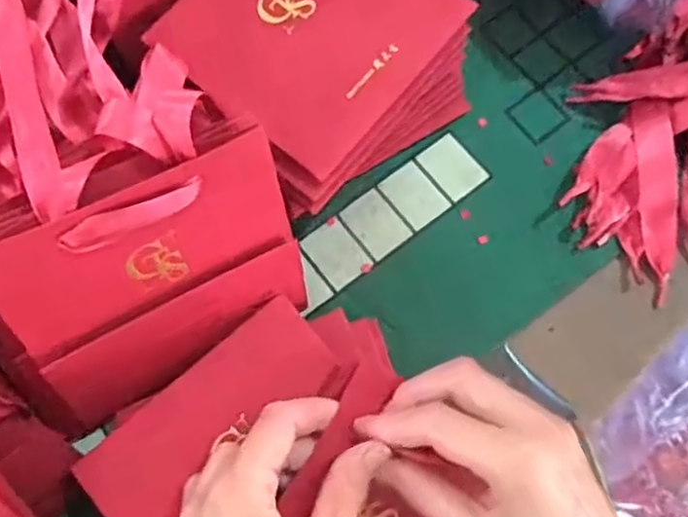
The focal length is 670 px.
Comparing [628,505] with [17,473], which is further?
[628,505]

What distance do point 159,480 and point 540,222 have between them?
264 mm

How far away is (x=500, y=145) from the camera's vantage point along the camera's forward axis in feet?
1.416

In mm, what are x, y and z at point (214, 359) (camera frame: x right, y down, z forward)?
(-70, 54, 359)

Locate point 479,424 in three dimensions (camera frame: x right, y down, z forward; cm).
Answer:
(5.9, 7.2, 30.0)

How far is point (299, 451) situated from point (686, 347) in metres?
0.502

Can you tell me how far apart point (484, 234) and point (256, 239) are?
0.149m

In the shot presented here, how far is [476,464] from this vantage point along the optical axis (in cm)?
29.5

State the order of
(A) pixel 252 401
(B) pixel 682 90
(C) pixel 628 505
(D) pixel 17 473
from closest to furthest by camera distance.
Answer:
(D) pixel 17 473 → (A) pixel 252 401 → (B) pixel 682 90 → (C) pixel 628 505

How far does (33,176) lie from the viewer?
0.897ft

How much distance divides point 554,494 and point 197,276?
19.0 centimetres

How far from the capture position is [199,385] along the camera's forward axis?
1.168 feet

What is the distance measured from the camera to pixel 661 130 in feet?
1.297

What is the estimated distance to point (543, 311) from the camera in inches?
16.07

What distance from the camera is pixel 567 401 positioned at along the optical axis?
1.313ft

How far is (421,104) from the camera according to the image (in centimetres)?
39.3

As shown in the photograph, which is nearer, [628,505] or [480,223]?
[480,223]

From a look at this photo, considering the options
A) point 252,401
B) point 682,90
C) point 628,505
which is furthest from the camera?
point 628,505

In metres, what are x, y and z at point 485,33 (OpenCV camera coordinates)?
(0.095, -0.153, 0.453)

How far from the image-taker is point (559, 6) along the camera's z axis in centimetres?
46.6

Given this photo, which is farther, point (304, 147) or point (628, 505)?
point (628, 505)

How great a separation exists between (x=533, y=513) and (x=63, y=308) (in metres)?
0.223
